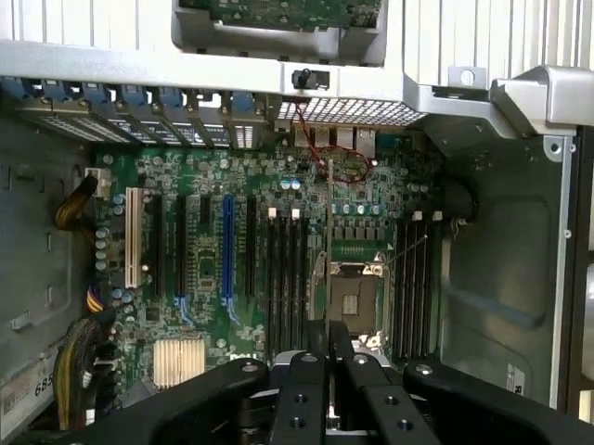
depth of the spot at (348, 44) Around 35.0 cm
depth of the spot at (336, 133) Around 32.1 cm
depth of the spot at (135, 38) Around 33.4 cm
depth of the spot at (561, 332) Around 22.0 cm
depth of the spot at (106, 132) Around 27.4 cm
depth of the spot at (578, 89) Around 20.8 cm
